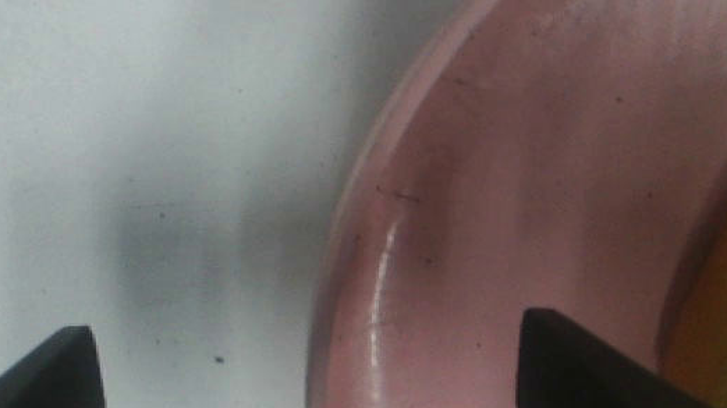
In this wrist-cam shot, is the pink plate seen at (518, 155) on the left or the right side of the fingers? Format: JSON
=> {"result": "right"}
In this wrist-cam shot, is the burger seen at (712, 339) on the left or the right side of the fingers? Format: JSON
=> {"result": "right"}
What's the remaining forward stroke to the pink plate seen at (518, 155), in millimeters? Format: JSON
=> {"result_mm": 37}
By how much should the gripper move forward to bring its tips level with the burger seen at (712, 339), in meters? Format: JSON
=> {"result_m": 0.019}
